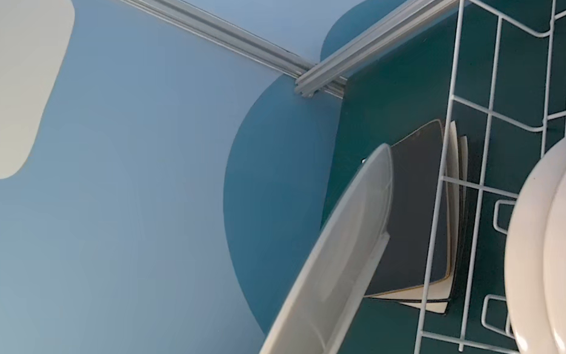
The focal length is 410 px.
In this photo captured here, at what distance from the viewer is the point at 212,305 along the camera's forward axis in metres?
0.824

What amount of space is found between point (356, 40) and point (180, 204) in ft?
1.429

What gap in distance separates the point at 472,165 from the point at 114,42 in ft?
2.165

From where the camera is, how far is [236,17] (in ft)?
2.743

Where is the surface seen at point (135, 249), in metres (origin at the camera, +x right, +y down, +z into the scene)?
(-0.255, 0.122, 0.786)

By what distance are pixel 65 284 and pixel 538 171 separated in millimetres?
743

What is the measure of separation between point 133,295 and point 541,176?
72.0 centimetres

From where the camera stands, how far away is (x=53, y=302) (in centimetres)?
73.5

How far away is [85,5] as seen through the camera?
79.4 cm

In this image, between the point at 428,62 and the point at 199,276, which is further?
the point at 199,276

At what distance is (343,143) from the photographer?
854 mm

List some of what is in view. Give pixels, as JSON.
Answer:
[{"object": "held plate", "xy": [316, 305]}]

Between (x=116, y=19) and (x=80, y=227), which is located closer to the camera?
(x=80, y=227)

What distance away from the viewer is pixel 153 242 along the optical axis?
2.615 ft

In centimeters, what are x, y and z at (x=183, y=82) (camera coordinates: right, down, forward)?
(-18.4, -17.3, 84.4)

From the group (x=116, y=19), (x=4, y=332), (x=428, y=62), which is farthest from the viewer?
(x=116, y=19)

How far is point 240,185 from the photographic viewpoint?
0.866 m

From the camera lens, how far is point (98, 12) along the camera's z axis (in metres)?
0.800
